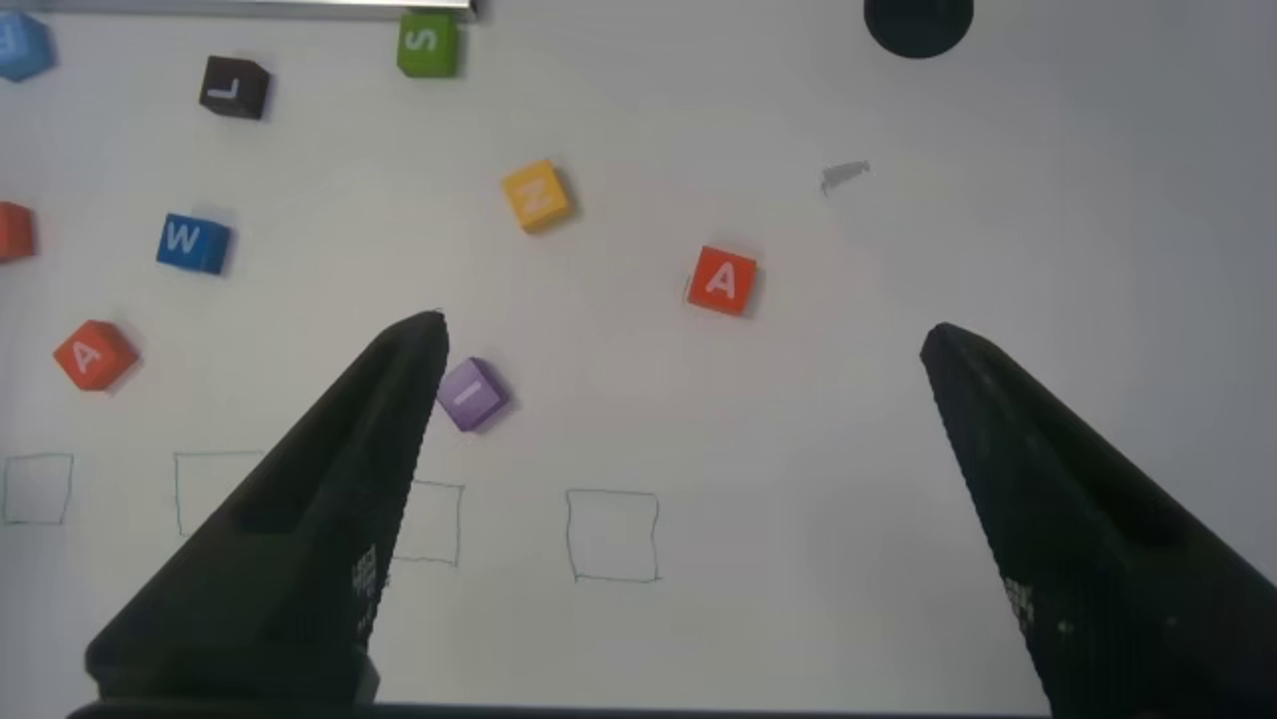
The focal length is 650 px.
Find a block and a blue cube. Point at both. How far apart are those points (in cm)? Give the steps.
Block: pixel (94, 356), depth ≈ 36.9 cm
Blue cube: pixel (196, 238), depth ≈ 36.9 cm
Difference in the image plane ≈ 9.0 cm
Depth difference = 36.9 − 36.9 = 0.0 cm
Total distance = √(difference in the image plane² + depth difference²) = √(9.0² + 0.0²) = 9.0 cm
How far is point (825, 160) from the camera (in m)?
0.36
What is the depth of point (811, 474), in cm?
34.7
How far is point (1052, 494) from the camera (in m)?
0.09
